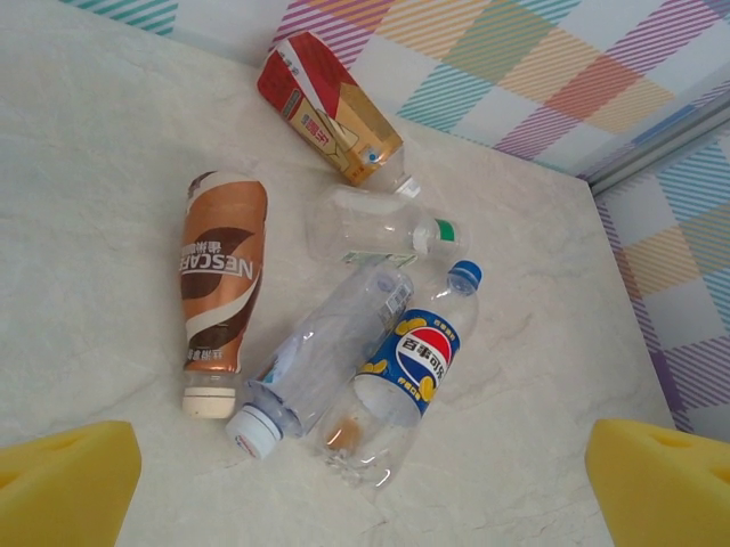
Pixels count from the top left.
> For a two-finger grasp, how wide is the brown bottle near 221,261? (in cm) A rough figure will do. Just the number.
5
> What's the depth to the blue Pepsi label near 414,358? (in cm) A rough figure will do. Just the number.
34
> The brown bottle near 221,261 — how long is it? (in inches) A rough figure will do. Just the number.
6
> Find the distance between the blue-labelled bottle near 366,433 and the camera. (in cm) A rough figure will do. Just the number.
36
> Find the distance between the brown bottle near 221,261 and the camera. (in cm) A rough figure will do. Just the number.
29
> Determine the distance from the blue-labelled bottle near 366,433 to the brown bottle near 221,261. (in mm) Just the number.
178
